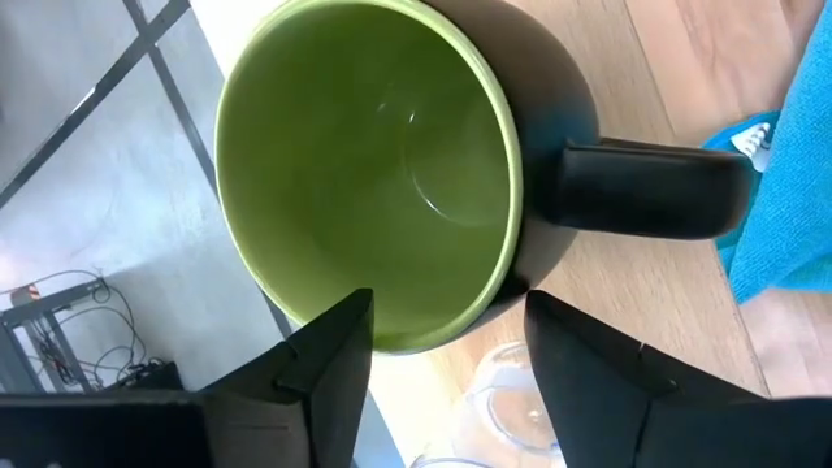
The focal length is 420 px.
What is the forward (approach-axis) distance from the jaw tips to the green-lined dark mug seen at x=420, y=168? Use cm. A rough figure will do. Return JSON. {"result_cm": 6}
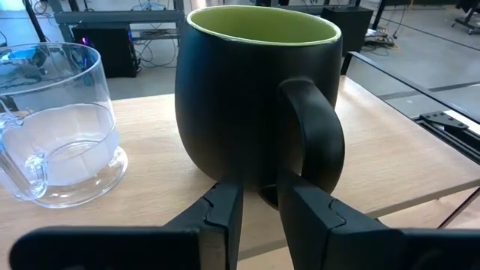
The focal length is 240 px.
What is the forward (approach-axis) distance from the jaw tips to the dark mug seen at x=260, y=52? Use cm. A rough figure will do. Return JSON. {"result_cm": 2}
